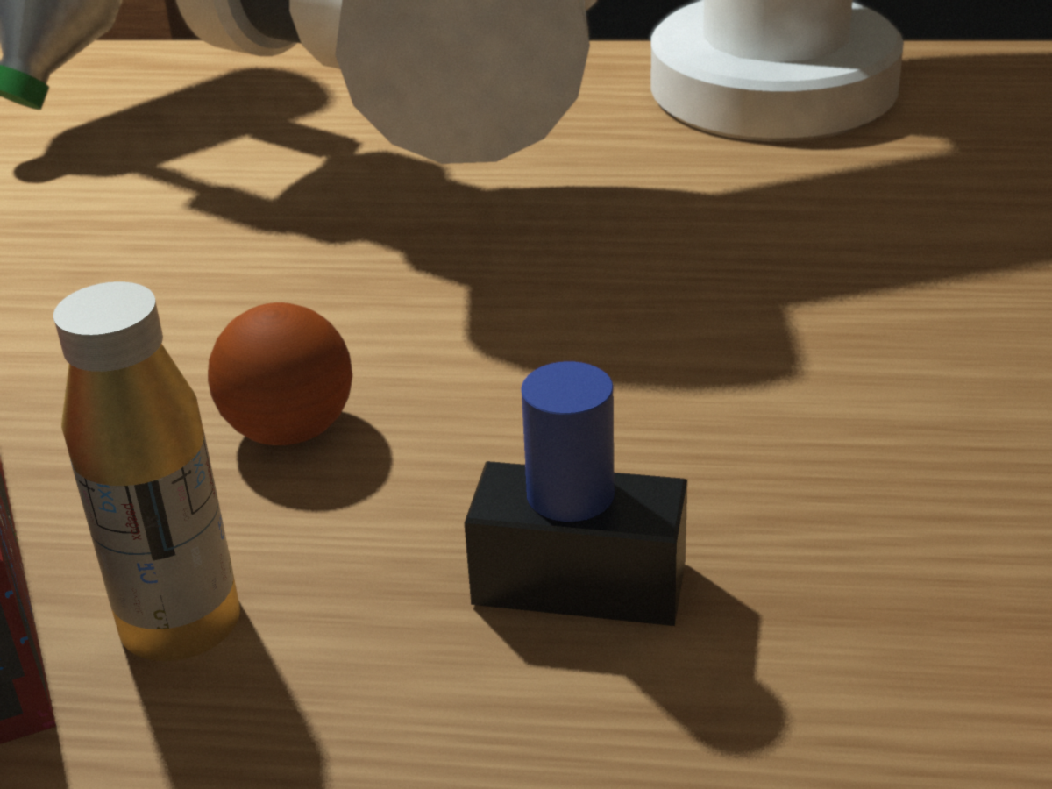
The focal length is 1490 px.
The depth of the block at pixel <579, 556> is 0.494 m.
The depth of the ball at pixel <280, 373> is 0.562 m.
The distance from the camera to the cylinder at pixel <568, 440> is 0.472 m.
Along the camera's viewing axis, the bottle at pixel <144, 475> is 0.457 m out.
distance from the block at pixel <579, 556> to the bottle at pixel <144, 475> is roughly 0.143 m
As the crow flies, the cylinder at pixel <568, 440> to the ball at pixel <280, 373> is 0.142 m.
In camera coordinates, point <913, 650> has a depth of 0.491 m.
